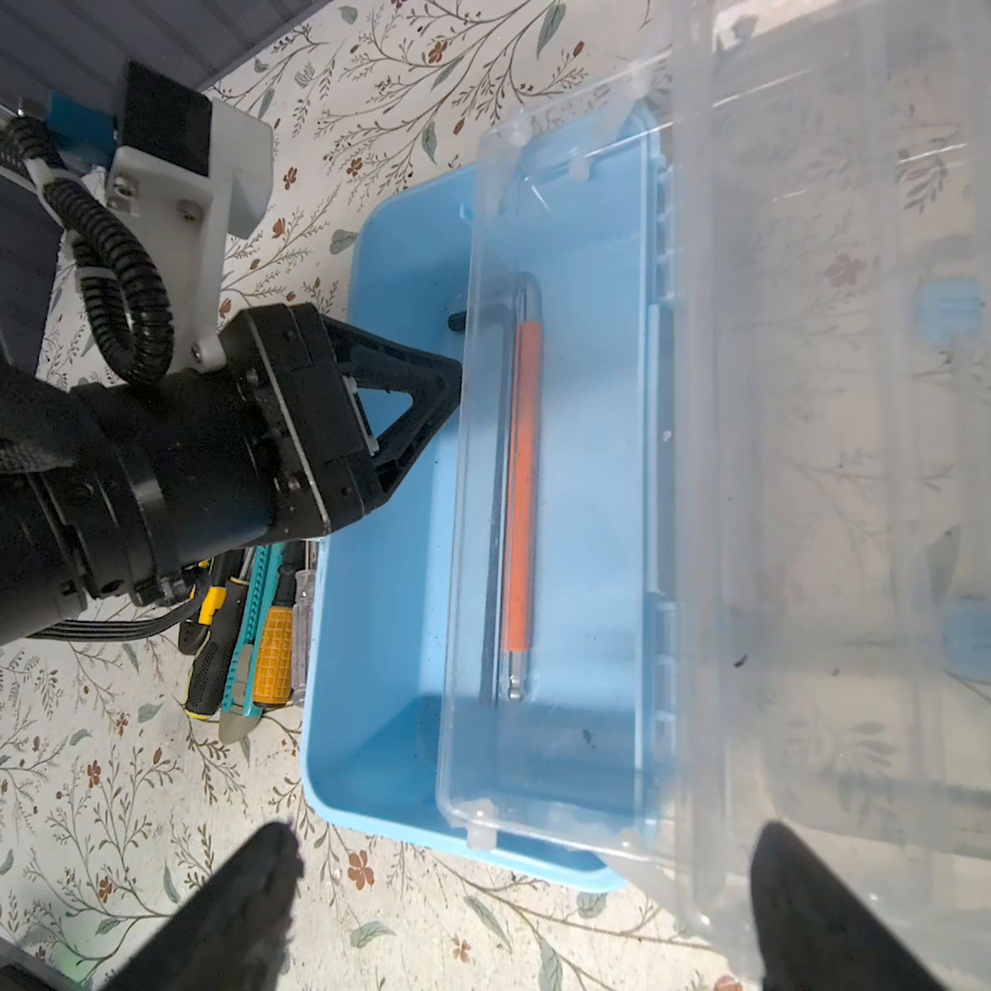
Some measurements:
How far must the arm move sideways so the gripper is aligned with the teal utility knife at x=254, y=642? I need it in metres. 0.163 m left.
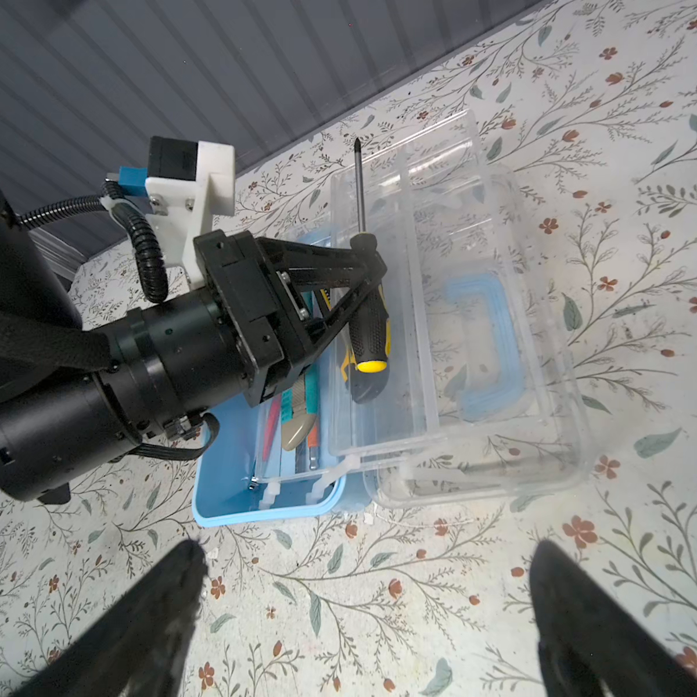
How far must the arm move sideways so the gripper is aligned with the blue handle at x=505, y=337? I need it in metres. 0.126 m right.
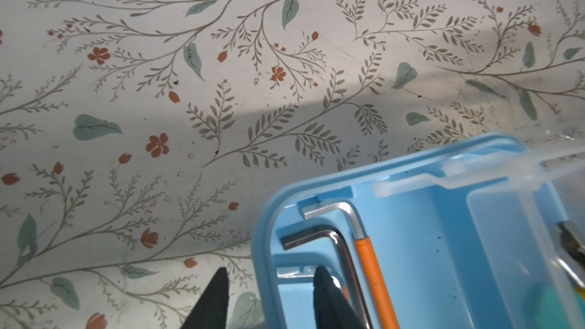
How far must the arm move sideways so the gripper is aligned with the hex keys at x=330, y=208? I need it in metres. 0.046 m right.
